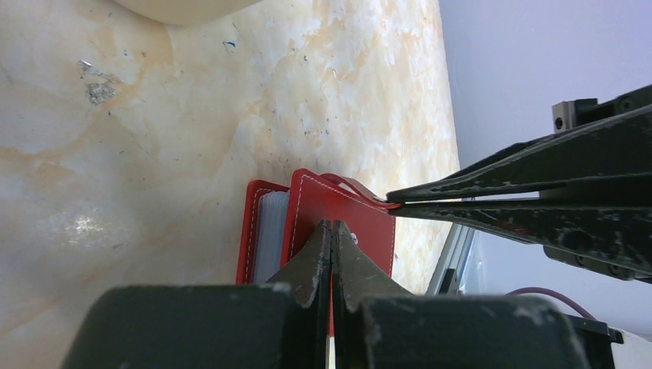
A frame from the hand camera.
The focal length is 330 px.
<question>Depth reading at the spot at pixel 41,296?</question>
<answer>0.084 metres</answer>
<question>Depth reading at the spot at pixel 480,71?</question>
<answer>0.507 metres</answer>
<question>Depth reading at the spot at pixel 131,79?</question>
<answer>0.104 metres</answer>
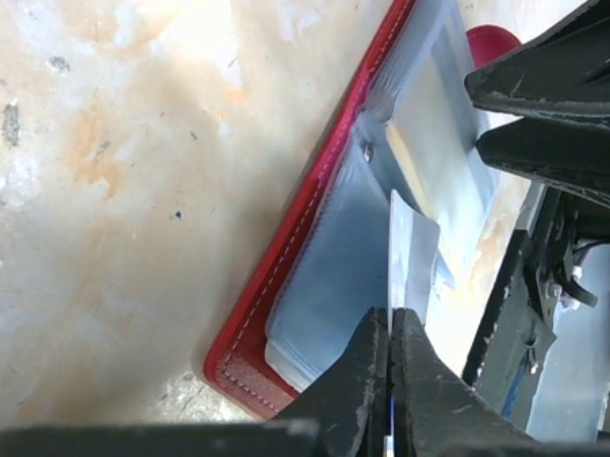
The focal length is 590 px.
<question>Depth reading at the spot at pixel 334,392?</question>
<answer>0.090 metres</answer>
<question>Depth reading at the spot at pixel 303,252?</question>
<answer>0.150 metres</answer>
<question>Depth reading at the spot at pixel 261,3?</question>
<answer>0.140 metres</answer>
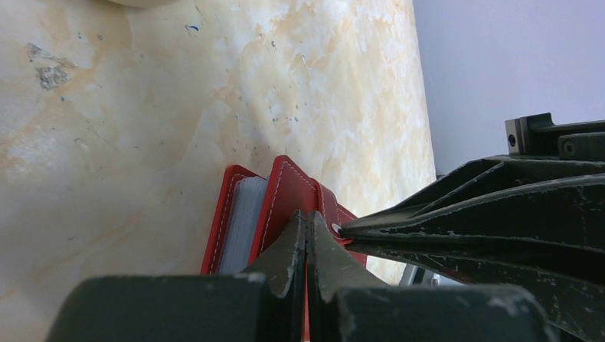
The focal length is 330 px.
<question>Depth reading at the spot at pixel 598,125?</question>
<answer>0.112 metres</answer>
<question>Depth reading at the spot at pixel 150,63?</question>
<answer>0.118 metres</answer>
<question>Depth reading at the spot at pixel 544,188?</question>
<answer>0.097 metres</answer>
